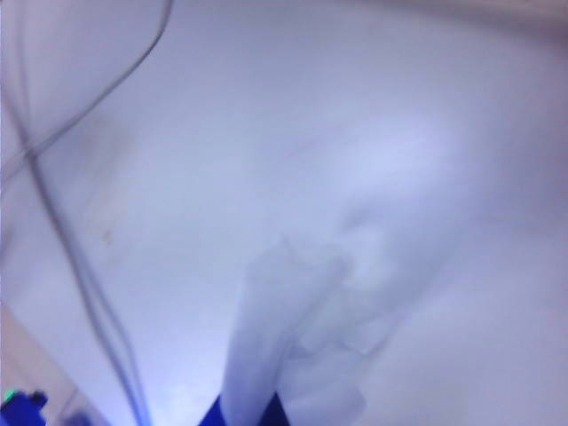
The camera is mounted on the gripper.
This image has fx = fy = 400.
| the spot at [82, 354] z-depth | 13.1 in |
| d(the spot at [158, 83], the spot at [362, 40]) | 6.8 in |
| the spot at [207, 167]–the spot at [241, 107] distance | 2.1 in |
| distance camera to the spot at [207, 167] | 12.5 in |
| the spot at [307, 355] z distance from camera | 10.7 in |
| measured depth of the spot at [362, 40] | 11.3 in |
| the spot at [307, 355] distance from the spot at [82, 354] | 7.6 in |
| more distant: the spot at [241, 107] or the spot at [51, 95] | the spot at [51, 95] |
